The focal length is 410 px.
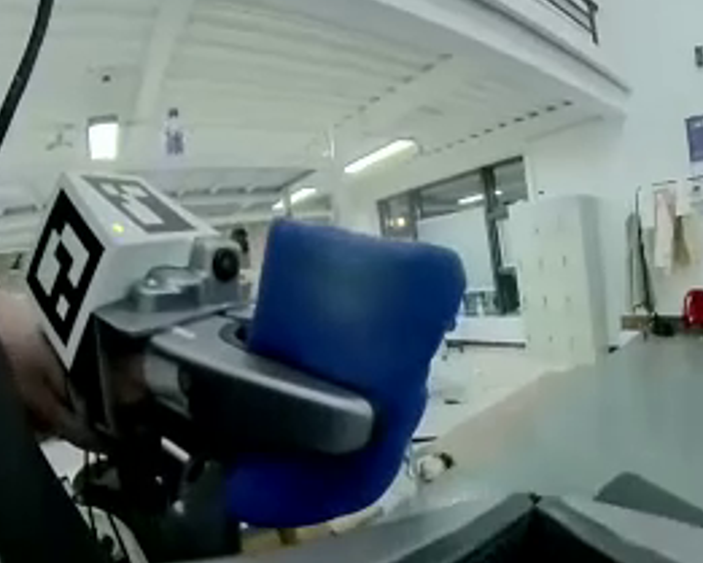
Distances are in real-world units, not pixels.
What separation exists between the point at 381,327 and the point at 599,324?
13.689 feet

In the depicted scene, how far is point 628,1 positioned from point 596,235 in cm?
253.9

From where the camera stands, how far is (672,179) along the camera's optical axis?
2.886 meters

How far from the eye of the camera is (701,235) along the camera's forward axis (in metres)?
2.643

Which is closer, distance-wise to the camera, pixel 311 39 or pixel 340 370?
pixel 340 370

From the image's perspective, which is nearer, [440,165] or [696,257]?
[696,257]

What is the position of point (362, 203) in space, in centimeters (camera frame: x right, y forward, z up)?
(15.4, 728.1, 134.7)

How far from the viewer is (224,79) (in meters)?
2.804

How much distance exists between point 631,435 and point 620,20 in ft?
13.135

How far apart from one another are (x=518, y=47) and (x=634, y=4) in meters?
2.108

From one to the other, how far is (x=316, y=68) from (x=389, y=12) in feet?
3.529

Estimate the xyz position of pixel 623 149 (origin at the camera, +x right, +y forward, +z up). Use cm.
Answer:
(256.4, 329.1, 139.4)

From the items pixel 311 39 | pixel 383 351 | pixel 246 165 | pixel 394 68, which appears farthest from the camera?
pixel 394 68

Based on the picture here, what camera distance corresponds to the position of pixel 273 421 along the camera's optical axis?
174 mm

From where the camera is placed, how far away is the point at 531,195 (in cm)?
435.0

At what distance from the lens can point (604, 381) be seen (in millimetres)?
2549

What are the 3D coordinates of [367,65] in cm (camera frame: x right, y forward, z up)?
(2.8, 293.4, 157.5)

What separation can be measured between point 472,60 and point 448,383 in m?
3.027

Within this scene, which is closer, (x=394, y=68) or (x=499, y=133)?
(x=394, y=68)

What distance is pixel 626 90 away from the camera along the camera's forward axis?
10.387ft

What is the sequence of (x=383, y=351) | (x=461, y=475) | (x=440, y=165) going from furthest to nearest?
(x=440, y=165), (x=461, y=475), (x=383, y=351)

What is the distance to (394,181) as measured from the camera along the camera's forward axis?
6626mm

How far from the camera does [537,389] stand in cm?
289.5
